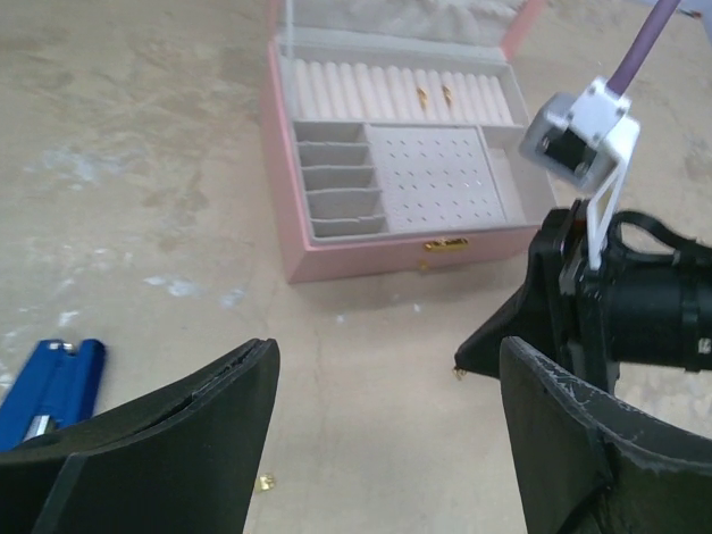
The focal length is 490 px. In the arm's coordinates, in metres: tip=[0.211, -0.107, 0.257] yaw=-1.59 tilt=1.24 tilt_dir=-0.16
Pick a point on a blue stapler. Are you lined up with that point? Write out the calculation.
Blue stapler: pixel (52, 394)
Where the gripper would land if it went straight down: (273, 416)
Gap right in the image ≈ -0.134 m
Gap up in the image ≈ 0.005 m
Image right, in the arm's axes = (cos(yaw), sin(yaw)) = (cos(-1.59), sin(-1.59)) = (-0.019, -1.000)
Image up, in the arm's axes = (-sin(yaw), cos(yaw)) = (1.000, -0.019)
Move = gap right * image right + gap up * image up = -0.134 * (-0.019, -1.000) + 0.005 * (1.000, -0.019) = (0.008, 0.134) m
New position = tip + move = (0.211, -0.107) + (0.008, 0.134) = (0.219, 0.027) m
Length of the move = sqrt(0.008^2 + 0.134^2) = 0.134 m
Lined up (within 0.02 m)? 0.134 >= 0.02, so no
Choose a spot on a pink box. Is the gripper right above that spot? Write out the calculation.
Pink box: pixel (410, 192)
Where the gripper would land if it went straight down: (273, 416)
Gap right in the image ≈ 0.077 m
Gap up in the image ≈ 0.165 m
Image right, in the arm's axes = (cos(yaw), sin(yaw)) = (cos(-1.59), sin(-1.59)) = (-0.019, -1.000)
Image up, in the arm's axes = (-sin(yaw), cos(yaw)) = (1.000, -0.019)
Move = gap right * image right + gap up * image up = 0.077 * (-0.019, -1.000) + 0.165 * (1.000, -0.019) = (0.164, -0.080) m
New position = tip + move = (0.211, -0.107) + (0.164, -0.080) = (0.375, -0.187) m
Length of the move = sqrt(0.164^2 + (-0.080)^2) = 0.182 m
Lined up (within 0.02 m)? 0.182 >= 0.02, so no
